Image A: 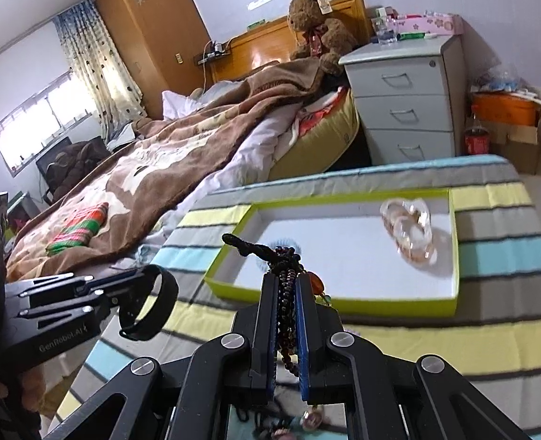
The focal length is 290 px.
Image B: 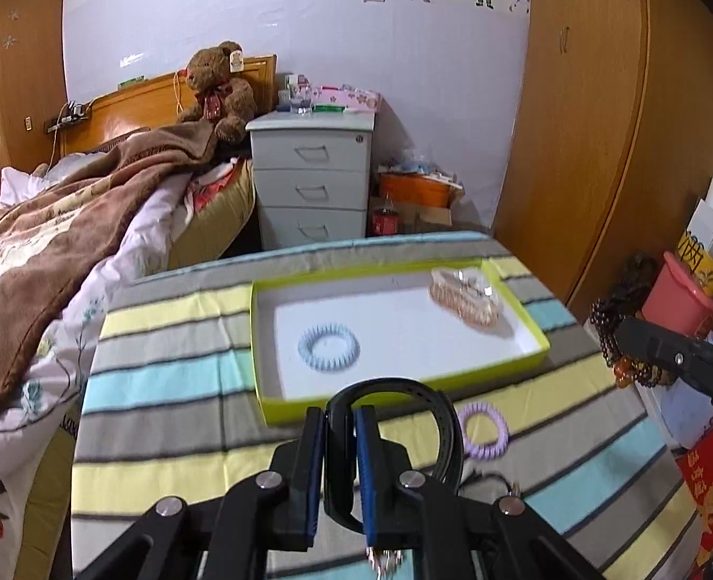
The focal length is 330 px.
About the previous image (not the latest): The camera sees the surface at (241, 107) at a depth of 117.8 centimeters.
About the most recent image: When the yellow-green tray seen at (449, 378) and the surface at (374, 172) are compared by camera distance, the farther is the surface at (374, 172).
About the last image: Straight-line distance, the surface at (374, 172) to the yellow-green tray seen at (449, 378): 119.5 centimeters.
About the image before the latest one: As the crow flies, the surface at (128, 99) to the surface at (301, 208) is 274.0 centimeters.
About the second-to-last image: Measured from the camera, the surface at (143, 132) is 197.7 centimeters away.
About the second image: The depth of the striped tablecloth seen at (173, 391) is 25.1 centimeters.
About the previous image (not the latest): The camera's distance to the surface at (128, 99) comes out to 243.0 centimeters.
